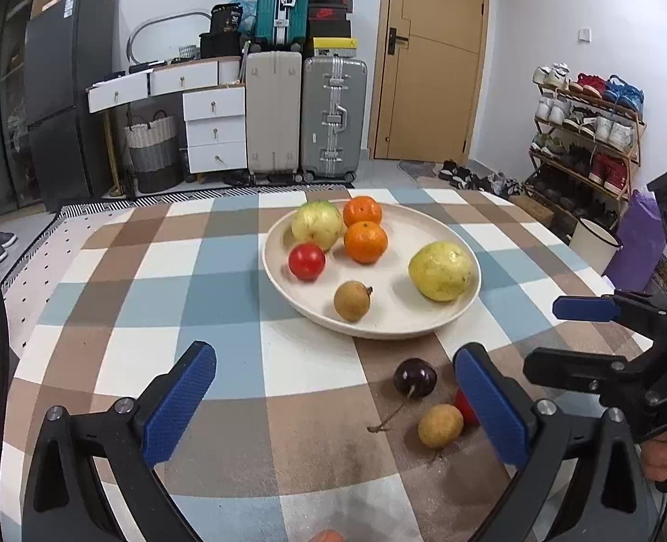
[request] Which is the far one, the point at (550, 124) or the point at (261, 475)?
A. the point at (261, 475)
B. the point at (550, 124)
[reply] B
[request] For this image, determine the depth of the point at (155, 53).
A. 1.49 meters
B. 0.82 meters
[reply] A
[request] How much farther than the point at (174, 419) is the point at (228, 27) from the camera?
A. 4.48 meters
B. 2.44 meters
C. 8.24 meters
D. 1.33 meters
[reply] D
